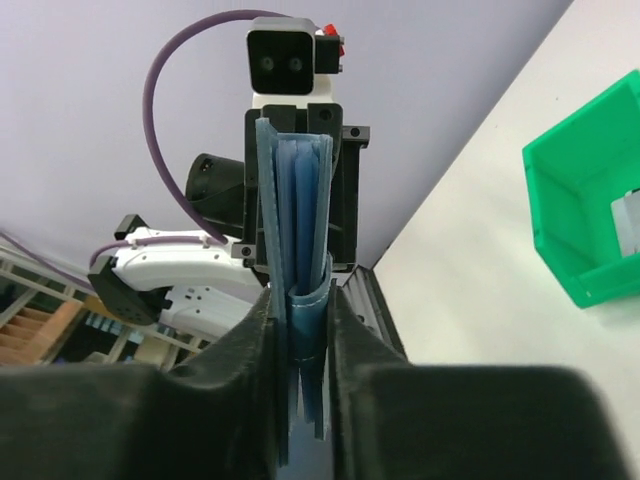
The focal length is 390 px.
Input: By what amount is point (56,329) deeper than point (592,27) (cm)?
Output: 182.4cm
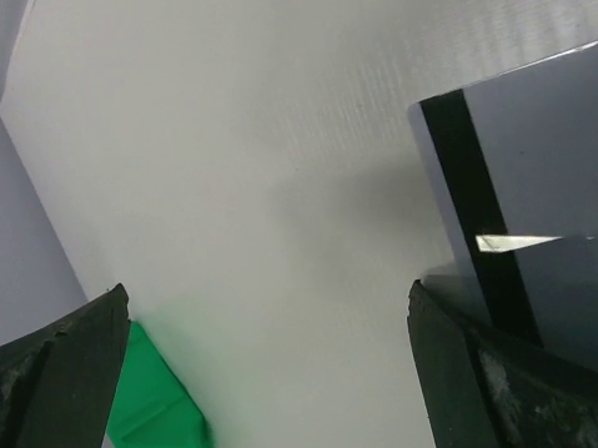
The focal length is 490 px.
Input: By what amount is point (240,409) deeper than point (447,414) (cm)?
Output: 24.3cm
